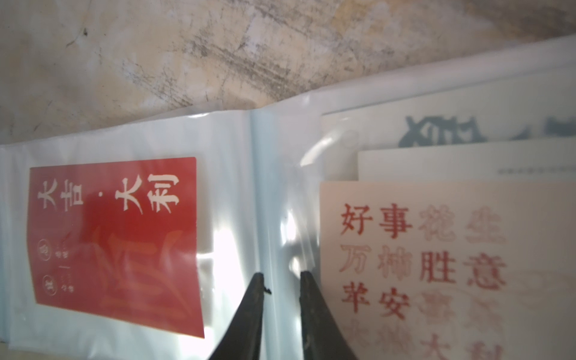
the red card at 112,214 in-plane end effector correction: Left by 10.2 cm; up by 1.3 cm.
end effector approach distance the red card at 112,214: 3.4 cm.
